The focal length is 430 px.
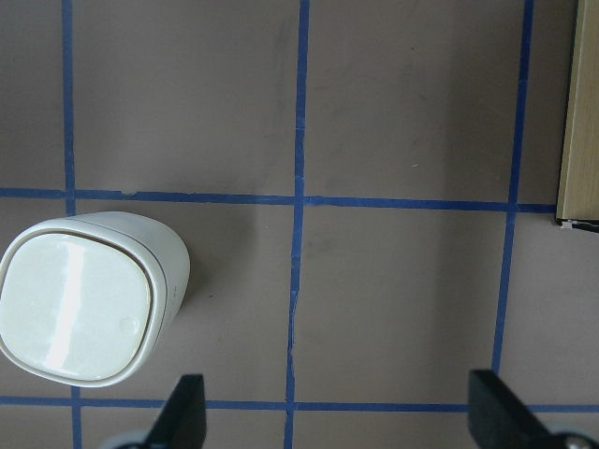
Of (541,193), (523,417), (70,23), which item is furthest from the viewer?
(541,193)

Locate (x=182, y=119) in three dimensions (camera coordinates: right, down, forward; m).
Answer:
(-0.128, -0.107, 0.450)

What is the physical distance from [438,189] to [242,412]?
1.096 ft

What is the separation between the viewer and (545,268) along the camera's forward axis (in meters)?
0.484

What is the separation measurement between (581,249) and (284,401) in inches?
14.85

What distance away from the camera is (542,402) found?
507 millimetres

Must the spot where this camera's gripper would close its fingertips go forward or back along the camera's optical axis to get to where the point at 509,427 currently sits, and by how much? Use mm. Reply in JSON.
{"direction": "back", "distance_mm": 44}

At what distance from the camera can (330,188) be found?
465mm

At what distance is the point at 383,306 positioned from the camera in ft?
1.589

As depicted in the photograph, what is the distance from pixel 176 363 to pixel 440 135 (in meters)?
0.383

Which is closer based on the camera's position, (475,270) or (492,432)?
(492,432)

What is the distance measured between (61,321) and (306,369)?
26.3cm

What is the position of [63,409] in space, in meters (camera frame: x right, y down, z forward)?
(-0.275, 0.213, 0.489)

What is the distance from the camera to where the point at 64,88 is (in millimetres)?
441

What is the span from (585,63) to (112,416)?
2.098 feet

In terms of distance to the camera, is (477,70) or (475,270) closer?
(477,70)

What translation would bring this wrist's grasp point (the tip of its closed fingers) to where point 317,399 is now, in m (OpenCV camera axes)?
(0.004, 0.145, 0.337)

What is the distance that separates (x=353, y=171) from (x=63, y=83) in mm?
312

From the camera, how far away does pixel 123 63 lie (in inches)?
17.32

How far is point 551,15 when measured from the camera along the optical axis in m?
0.447

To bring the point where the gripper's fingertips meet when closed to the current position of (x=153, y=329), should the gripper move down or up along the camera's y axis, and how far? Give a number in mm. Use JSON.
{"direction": "down", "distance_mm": 26}

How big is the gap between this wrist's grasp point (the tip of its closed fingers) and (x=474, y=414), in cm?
4.8

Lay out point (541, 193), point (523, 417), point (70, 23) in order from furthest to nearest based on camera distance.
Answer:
point (541, 193)
point (70, 23)
point (523, 417)

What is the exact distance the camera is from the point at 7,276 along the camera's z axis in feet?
1.078

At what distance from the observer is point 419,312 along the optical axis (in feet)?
1.597

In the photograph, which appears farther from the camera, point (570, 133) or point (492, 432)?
point (570, 133)

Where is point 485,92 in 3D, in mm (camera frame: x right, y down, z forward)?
(190, -137, 456)
